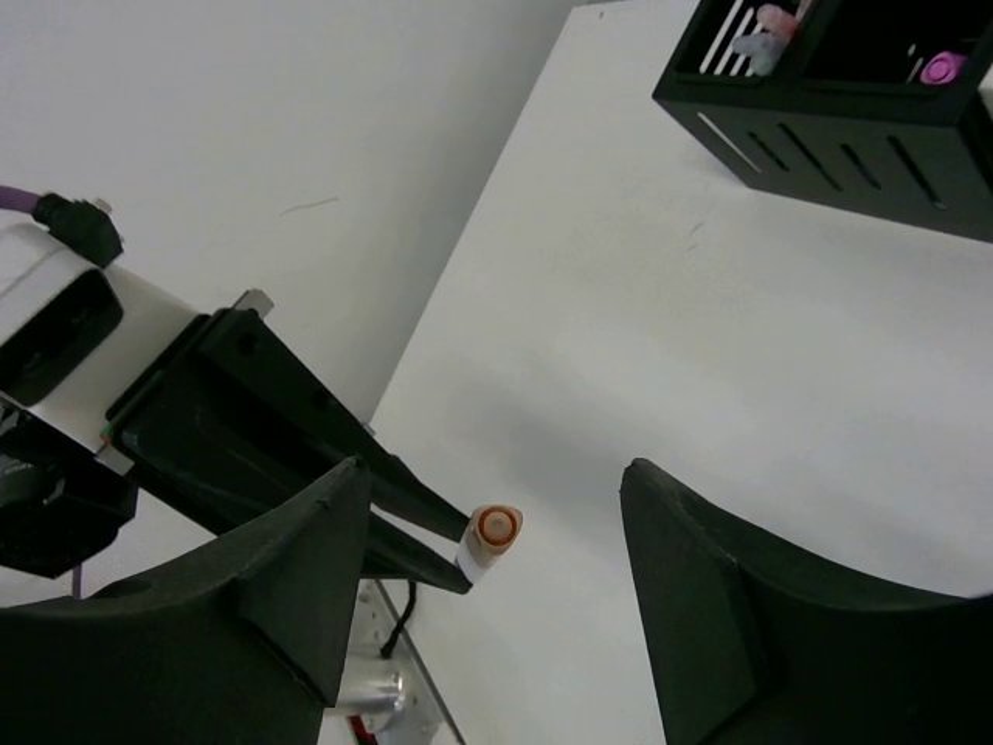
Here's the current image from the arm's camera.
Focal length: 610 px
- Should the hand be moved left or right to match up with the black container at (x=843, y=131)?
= right
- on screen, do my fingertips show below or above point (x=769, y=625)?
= above
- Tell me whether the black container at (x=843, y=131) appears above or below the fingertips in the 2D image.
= above
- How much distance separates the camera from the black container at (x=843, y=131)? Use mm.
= 299
